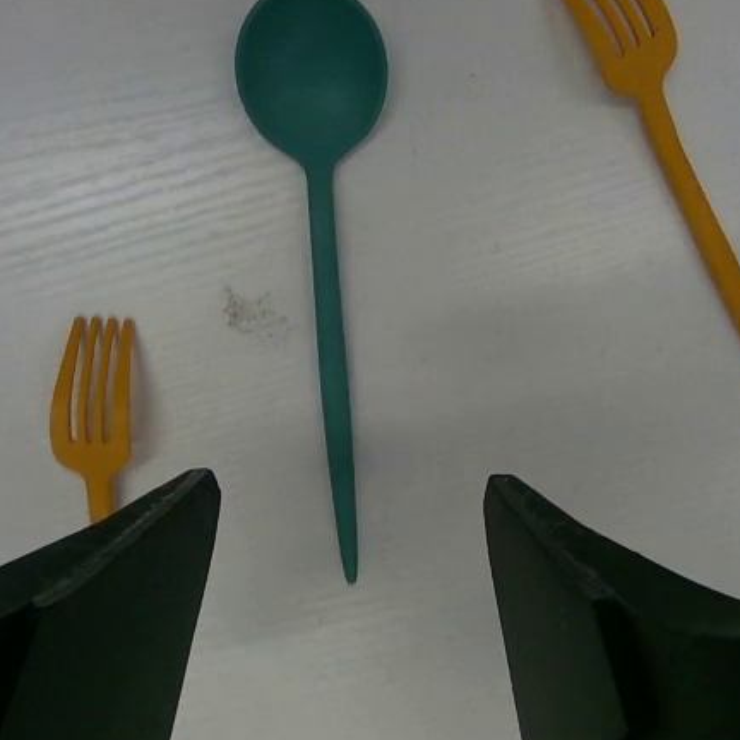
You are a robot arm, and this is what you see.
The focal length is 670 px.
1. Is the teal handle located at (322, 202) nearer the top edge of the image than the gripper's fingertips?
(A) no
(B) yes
(B)
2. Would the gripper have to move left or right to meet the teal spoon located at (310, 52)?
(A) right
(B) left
(B)
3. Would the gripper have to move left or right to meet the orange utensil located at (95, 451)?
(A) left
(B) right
(A)
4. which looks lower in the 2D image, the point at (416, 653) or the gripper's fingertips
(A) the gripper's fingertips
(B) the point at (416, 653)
(B)
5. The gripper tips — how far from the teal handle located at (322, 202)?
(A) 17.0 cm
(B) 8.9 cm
(B)
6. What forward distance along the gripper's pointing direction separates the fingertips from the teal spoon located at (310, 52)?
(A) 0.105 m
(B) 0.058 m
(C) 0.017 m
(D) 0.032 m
(A)
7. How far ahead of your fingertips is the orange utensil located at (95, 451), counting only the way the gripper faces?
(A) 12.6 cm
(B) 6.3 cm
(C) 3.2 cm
(C)
